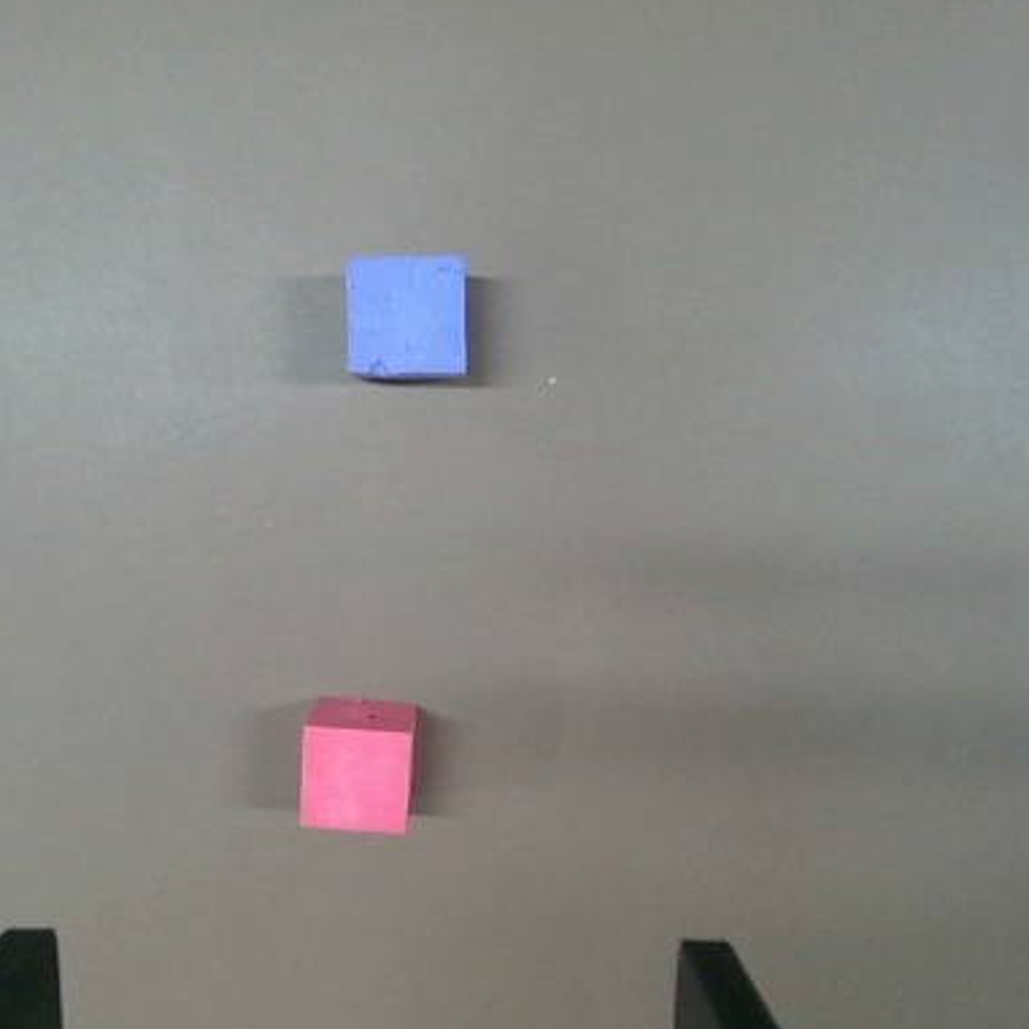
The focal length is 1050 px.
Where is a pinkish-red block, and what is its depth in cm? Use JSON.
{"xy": [357, 741], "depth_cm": 57.7}
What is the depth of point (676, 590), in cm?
61.8
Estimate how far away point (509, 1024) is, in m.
0.666
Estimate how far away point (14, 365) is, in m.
0.602
